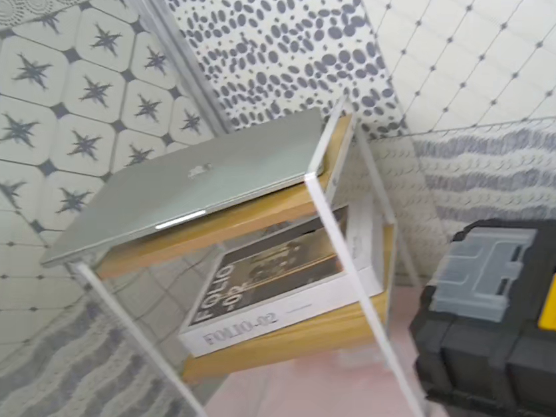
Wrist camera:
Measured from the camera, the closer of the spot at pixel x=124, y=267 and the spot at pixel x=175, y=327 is the spot at pixel x=124, y=267.
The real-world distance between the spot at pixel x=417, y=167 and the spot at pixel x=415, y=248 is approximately 16 centimetres.
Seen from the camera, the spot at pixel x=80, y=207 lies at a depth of 76 centimetres.
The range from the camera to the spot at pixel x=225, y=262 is 73 centimetres.
